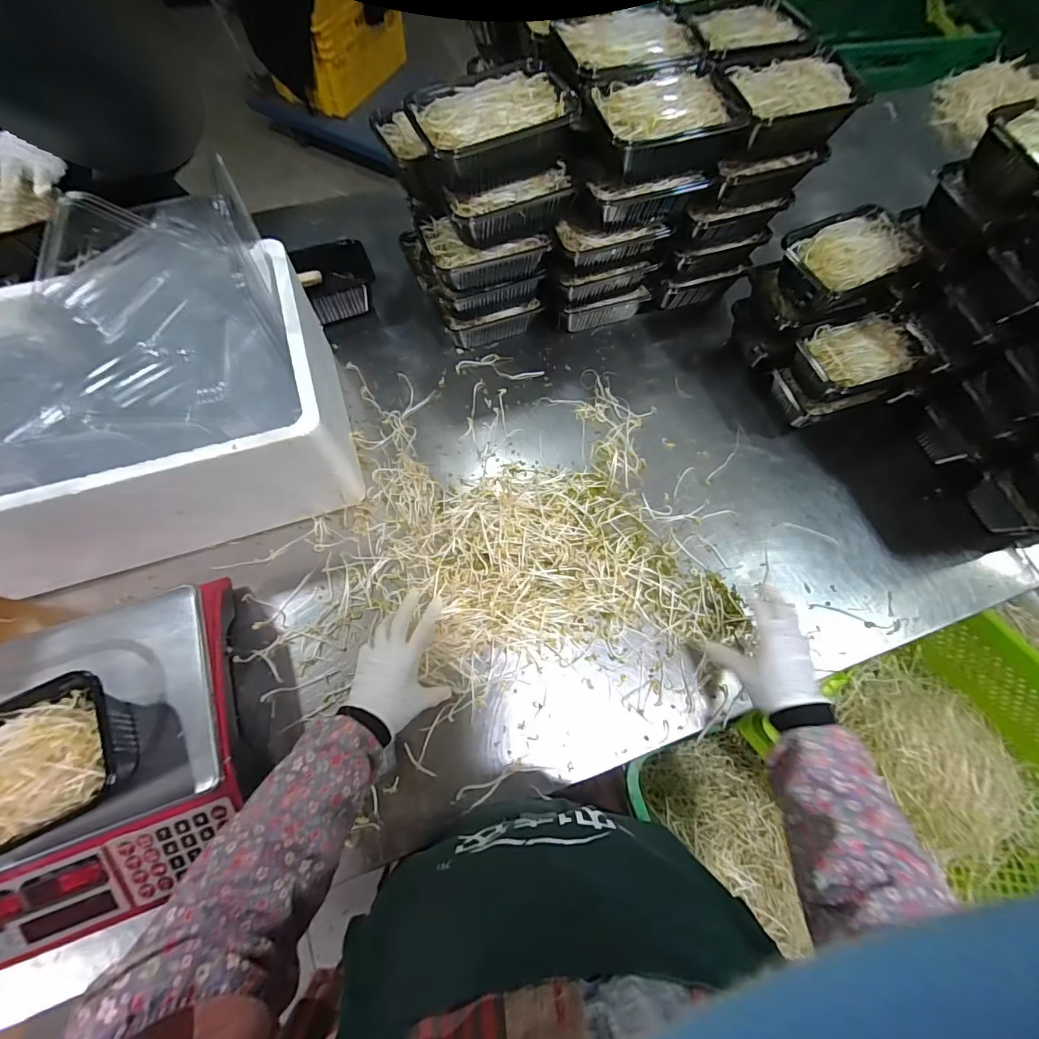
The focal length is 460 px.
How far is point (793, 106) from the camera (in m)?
0.575
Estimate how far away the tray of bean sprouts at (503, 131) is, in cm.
55.6
